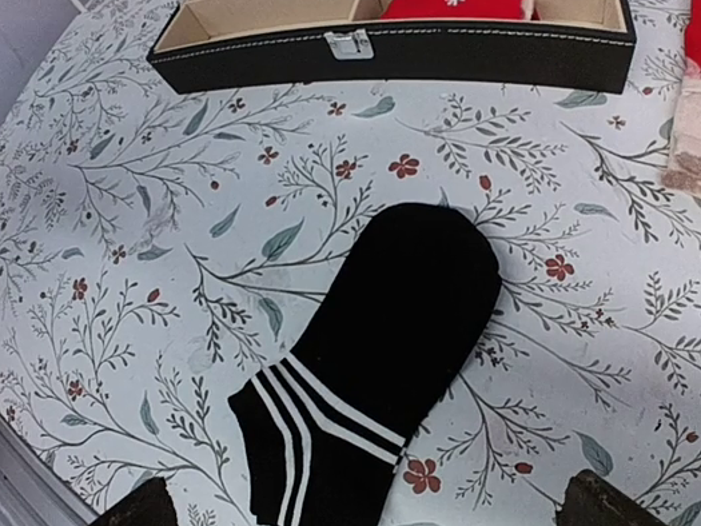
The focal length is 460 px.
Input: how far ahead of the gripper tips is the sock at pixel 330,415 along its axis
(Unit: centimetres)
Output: About 10.5 centimetres
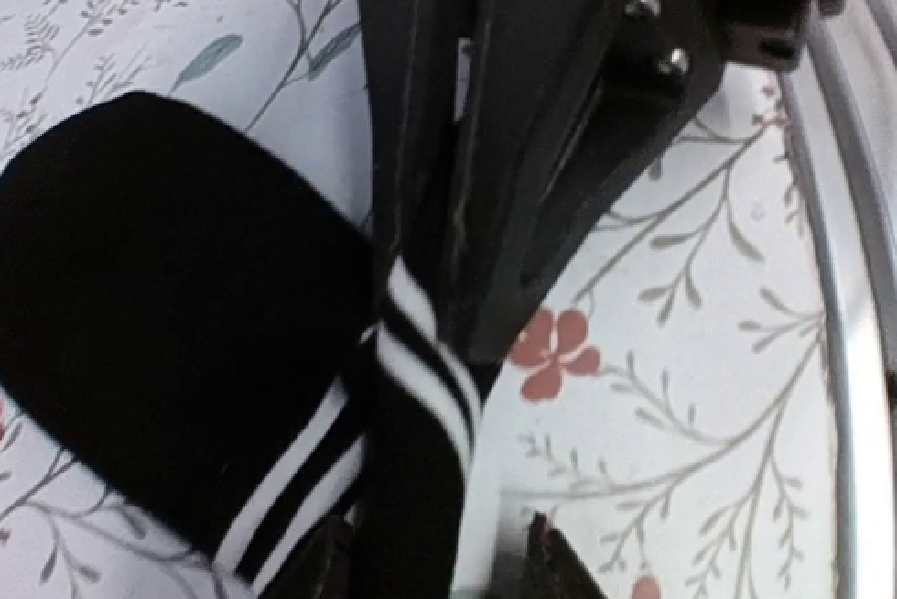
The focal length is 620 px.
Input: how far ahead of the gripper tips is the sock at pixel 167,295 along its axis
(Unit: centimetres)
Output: About 4.1 centimetres
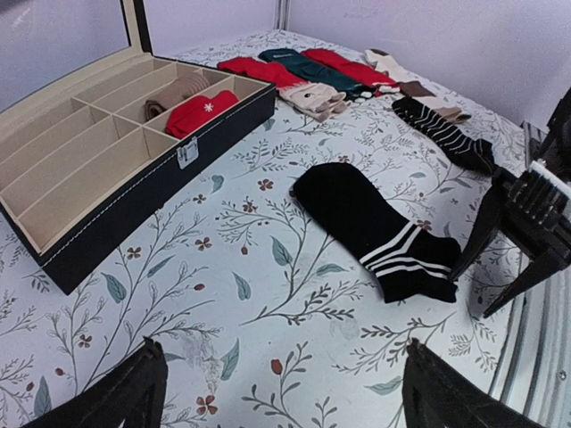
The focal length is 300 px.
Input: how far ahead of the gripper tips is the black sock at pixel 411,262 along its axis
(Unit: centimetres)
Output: About 13.9 centimetres
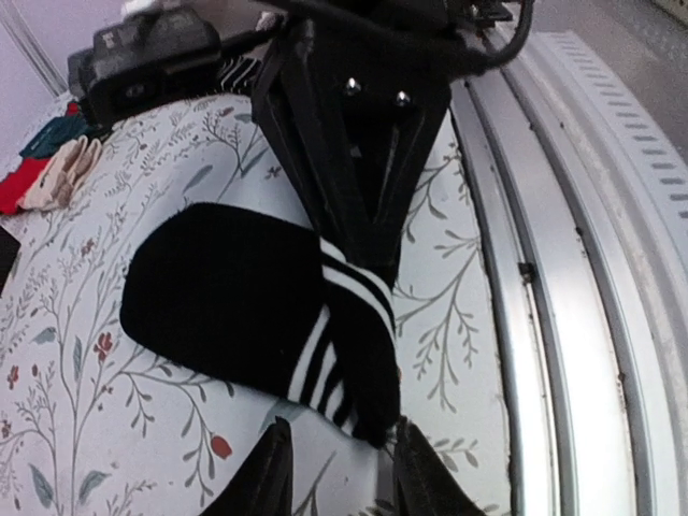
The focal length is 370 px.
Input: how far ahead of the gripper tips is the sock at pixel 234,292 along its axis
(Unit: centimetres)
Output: About 6.5 centimetres
